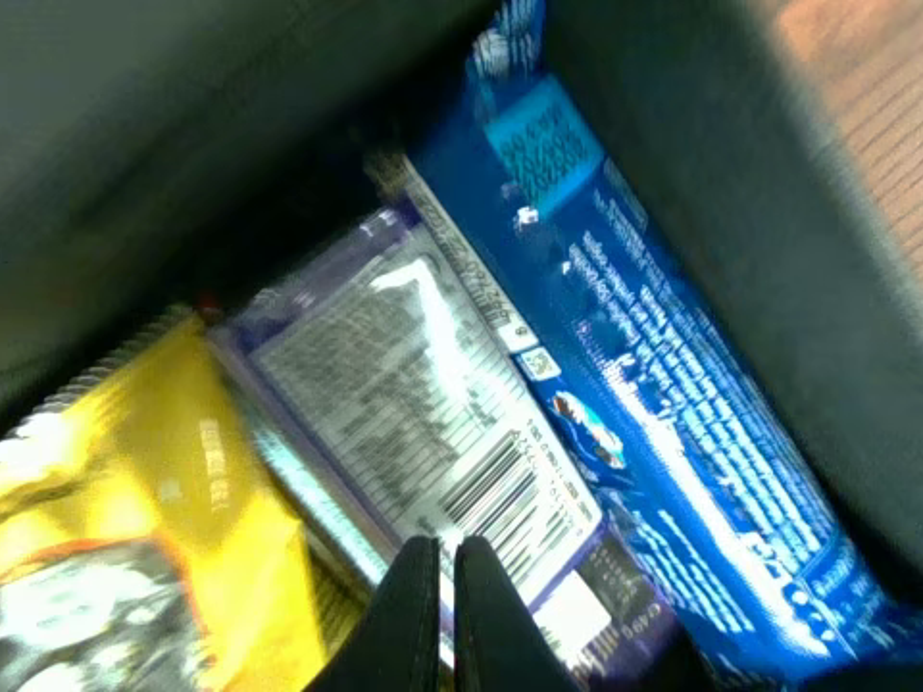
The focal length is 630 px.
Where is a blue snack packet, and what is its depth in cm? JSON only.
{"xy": [693, 468], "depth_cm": 12.0}
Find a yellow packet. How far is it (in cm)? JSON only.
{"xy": [85, 568], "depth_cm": 11.2}
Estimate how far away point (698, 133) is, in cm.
9.2
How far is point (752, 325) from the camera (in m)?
0.124
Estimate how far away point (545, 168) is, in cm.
10.5
